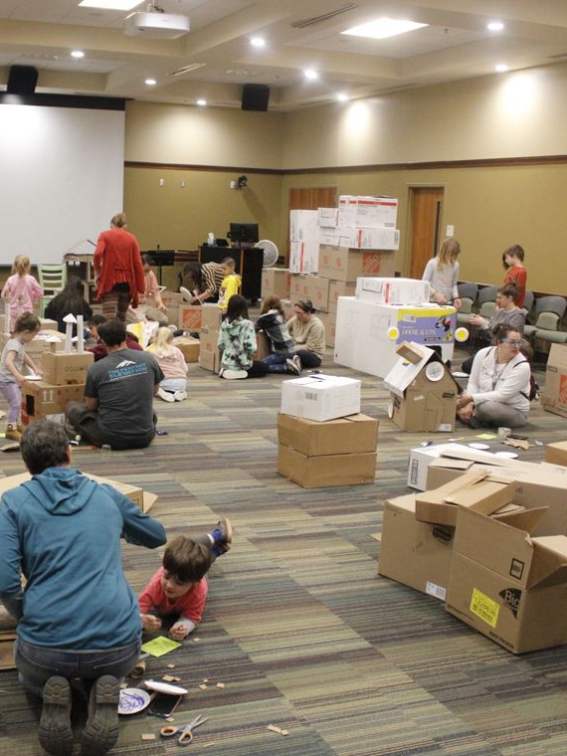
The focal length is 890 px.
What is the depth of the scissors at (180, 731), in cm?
305.5
